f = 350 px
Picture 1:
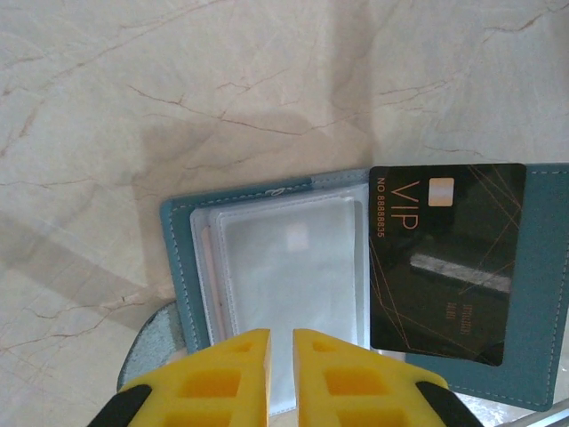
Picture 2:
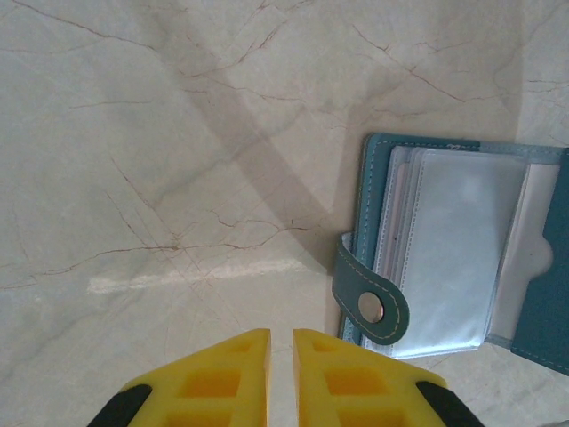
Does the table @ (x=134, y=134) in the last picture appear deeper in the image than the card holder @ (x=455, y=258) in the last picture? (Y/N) N
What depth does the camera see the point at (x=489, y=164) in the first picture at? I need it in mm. 124mm
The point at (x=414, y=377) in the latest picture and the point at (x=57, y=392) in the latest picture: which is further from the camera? the point at (x=57, y=392) in the latest picture
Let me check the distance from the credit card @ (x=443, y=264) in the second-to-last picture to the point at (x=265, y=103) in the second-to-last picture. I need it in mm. 94mm
